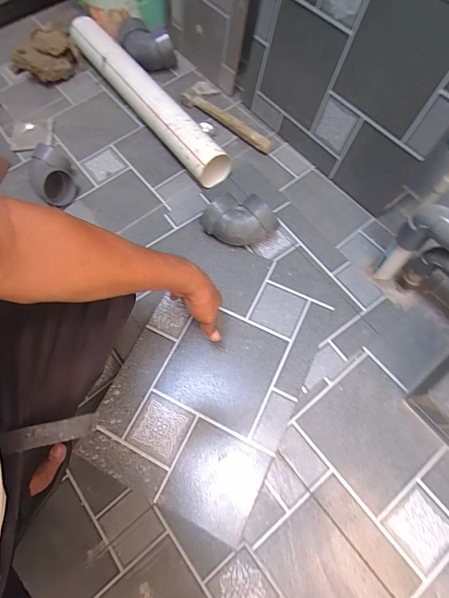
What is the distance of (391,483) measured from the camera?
1.790 feet

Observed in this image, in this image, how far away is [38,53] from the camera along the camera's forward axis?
3.105 feet

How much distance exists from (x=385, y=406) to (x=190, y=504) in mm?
384

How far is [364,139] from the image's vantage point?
69.9 cm

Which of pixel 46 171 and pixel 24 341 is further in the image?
pixel 46 171

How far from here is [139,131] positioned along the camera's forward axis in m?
0.886

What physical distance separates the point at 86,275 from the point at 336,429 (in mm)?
494

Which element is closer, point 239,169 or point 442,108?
point 442,108

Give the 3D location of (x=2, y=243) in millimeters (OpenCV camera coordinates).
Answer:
(-205, -51, 298)

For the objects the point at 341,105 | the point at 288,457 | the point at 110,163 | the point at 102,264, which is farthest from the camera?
the point at 110,163

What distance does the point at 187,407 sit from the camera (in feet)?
1.920

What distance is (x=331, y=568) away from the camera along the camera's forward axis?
506 mm

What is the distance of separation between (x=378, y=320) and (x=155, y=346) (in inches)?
17.54

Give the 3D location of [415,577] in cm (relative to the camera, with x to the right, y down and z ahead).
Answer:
(29.6, 43.3, 50.0)

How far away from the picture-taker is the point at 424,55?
662 millimetres

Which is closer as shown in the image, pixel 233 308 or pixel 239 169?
pixel 233 308

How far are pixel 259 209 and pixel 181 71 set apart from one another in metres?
0.650

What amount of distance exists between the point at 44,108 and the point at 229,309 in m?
0.880

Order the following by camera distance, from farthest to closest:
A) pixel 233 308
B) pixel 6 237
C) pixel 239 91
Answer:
pixel 239 91 → pixel 233 308 → pixel 6 237

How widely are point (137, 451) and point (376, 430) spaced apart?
425mm

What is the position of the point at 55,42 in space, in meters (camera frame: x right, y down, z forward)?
(-0.518, -0.787, 0.988)

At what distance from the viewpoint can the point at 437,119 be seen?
0.580 metres

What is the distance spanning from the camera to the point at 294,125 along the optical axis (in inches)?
32.30
